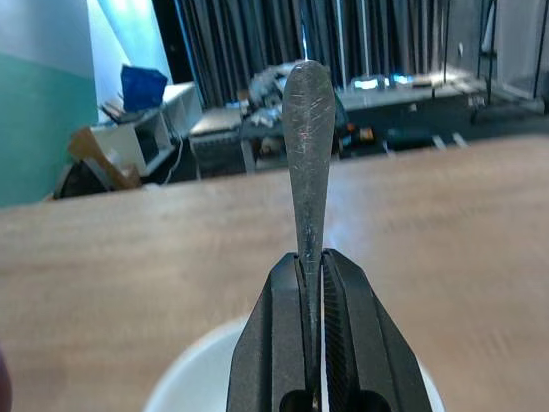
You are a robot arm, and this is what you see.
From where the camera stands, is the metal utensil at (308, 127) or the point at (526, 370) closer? The metal utensil at (308, 127).
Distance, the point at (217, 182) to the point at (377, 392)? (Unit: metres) 0.616m.
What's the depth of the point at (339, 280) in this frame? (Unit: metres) 0.087m.
